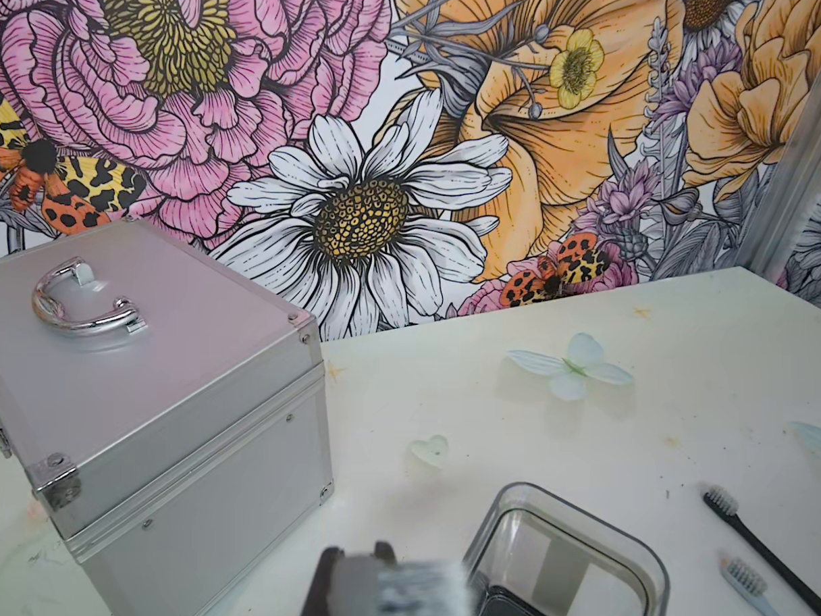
<question>The silver case near [163, 427]: how long?
A. 0.55m B. 1.08m C. 0.14m D. 0.28m</question>
<answer>D</answer>
<question>Which is at a greater distance from the camera, the grey toothbrush near [744, 579] or the silver case near [163, 427]?
A. the silver case B. the grey toothbrush</question>
<answer>B</answer>
